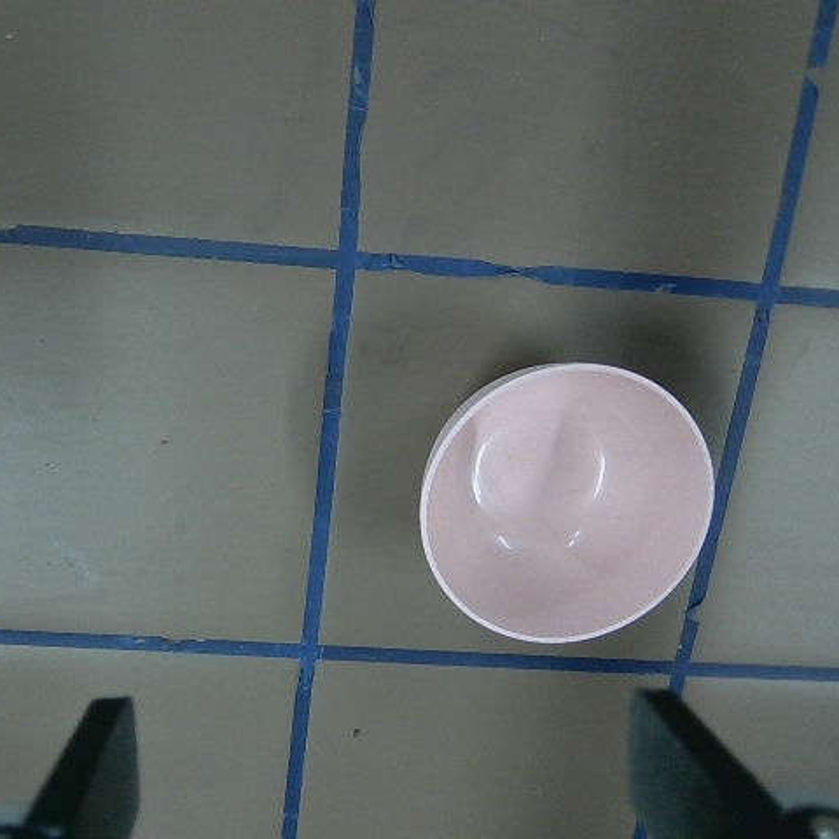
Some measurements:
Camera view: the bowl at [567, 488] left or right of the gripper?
right
